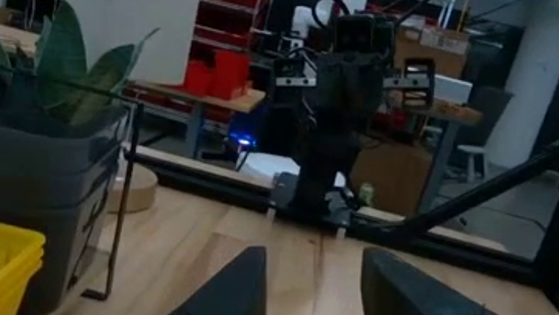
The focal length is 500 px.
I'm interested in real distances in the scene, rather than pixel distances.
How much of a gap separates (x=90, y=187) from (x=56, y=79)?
154 millimetres

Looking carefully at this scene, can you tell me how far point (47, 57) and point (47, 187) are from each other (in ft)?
0.627

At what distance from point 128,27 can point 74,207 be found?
32.3 cm

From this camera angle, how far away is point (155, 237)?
0.593 meters

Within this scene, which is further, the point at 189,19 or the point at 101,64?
the point at 189,19

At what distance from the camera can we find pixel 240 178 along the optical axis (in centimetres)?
86.9

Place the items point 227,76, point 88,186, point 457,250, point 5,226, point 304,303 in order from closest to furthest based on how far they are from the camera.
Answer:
point 5,226, point 88,186, point 304,303, point 457,250, point 227,76

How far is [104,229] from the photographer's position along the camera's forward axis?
58.1 cm

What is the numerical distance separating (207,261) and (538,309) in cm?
44.6

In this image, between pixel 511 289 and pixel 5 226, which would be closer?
pixel 5 226

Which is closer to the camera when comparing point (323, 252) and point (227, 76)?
point (323, 252)

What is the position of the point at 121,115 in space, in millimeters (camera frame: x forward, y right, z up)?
(374, -118, 31)

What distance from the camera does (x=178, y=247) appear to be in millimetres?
579

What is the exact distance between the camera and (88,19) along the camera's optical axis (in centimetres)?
54.3

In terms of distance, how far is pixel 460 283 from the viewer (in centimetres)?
68.1

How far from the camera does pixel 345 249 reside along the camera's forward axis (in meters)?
0.706

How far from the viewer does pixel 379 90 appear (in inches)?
21.60

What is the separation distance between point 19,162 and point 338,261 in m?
0.457

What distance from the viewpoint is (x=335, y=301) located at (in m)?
0.544

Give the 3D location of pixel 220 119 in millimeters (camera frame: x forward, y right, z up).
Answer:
(3669, -436, 271)

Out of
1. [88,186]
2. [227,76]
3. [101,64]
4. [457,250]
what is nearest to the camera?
[88,186]

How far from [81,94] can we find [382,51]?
33.9 cm

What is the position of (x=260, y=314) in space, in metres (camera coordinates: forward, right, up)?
(0.087, -0.003, -0.028)
